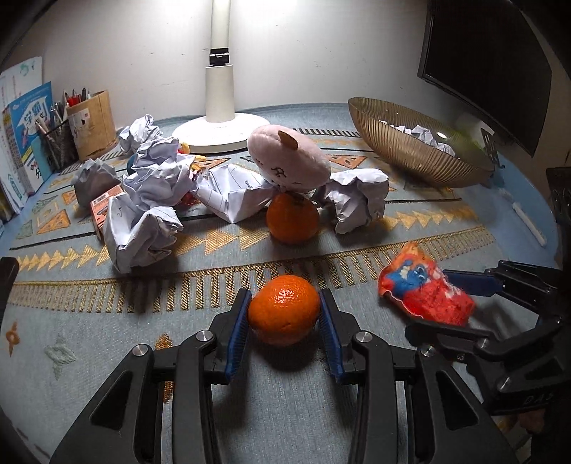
The width across the tangerine located at (284, 309) works out to 3.8 centimetres.
In this image, the depth of the tangerine located at (284, 309) is roughly 9.6 centimetres.
The z-distance from the camera to the pink plush toy located at (287, 162) is 11.6 centimetres.
